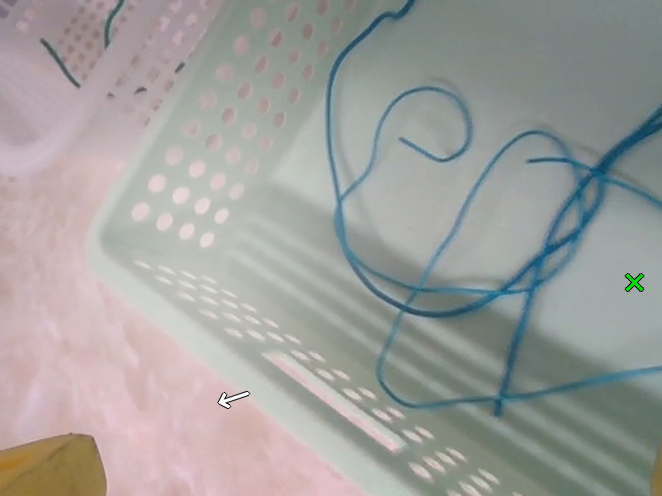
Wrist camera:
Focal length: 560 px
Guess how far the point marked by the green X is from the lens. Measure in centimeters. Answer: Roughly 22.2 cm.
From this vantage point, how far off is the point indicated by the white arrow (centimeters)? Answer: I'd estimate 29.7 cm.
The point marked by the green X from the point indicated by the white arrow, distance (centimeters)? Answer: Around 20.8 cm.
